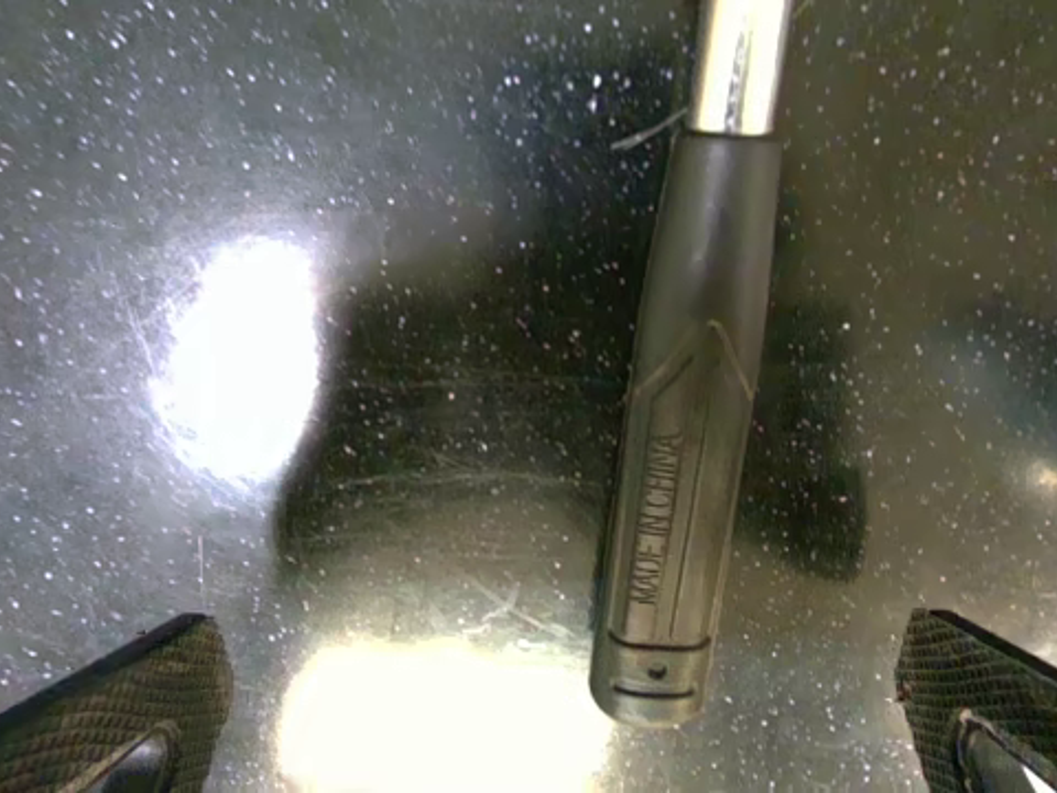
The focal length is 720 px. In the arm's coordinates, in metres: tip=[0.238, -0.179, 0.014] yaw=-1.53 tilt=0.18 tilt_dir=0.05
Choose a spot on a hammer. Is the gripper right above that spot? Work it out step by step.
Hammer: at (690, 441)
Where the gripper would land: (567, 579)
Error right in the image ~ 0.015 m
Error up in the image ~ 0.026 m
Image right, in the arm's axes = (cos(yaw), sin(yaw)) = (cos(-1.53), sin(-1.53)) = (0.041, -0.999)
Image up, in the arm's axes = (-sin(yaw), cos(yaw)) = (0.999, 0.041)
Move = error right * image right + error up * image up = 0.015 * (0.041, -0.999) + 0.026 * (0.999, 0.041) = (0.027, -0.014) m
Target = tip + move = (0.238, -0.179) + (0.027, -0.014) = (0.265, -0.193) m
Distance to move = sqrt(0.027**2 + (-0.014)**2) = 0.030 m
Lined up (within 0.02 m)? 0.030 >= 0.02, so no
